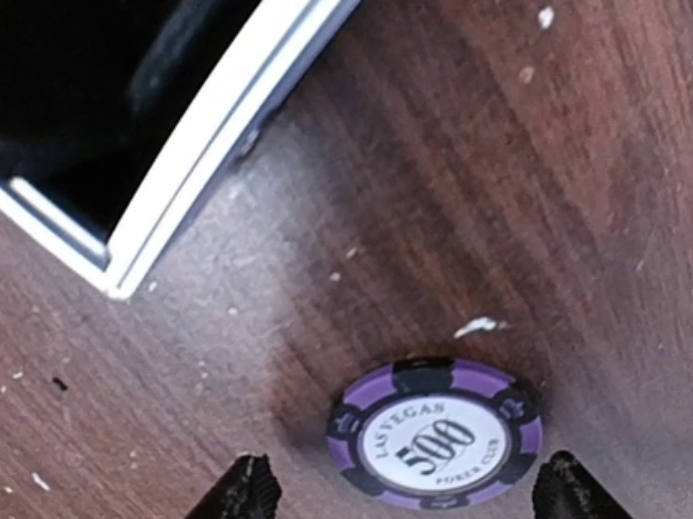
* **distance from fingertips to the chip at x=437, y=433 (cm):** 1
